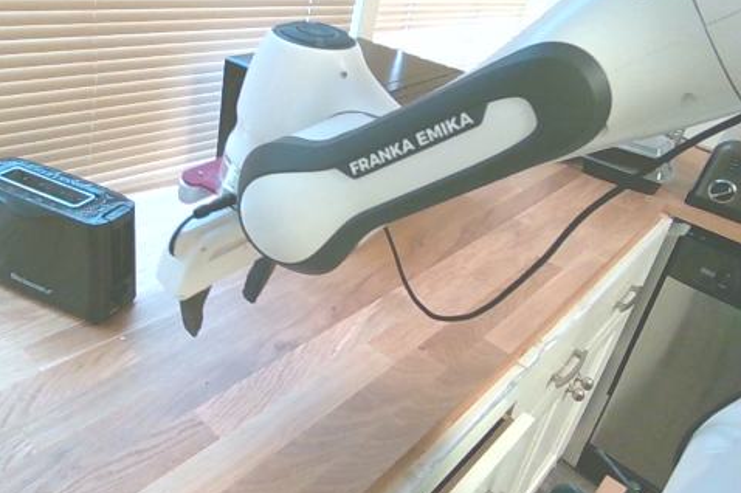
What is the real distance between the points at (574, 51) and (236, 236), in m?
0.349
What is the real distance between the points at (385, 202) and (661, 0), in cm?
18.2
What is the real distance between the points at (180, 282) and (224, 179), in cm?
9.9
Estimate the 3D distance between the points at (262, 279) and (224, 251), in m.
0.134
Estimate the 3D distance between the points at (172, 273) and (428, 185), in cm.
27.5
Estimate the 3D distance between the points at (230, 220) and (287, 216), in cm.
16.1
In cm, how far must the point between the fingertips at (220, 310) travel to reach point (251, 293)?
4.1
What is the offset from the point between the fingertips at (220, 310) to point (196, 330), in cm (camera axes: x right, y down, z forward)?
-1.9, 1.2, -4.4
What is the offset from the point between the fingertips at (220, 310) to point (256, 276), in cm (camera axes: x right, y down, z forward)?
3.9, -3.7, 0.7
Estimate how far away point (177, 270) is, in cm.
53.9
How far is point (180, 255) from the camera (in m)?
0.534
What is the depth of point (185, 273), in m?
0.540
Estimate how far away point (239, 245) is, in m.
0.585
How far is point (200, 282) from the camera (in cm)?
57.1
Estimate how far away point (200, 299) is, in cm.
60.9
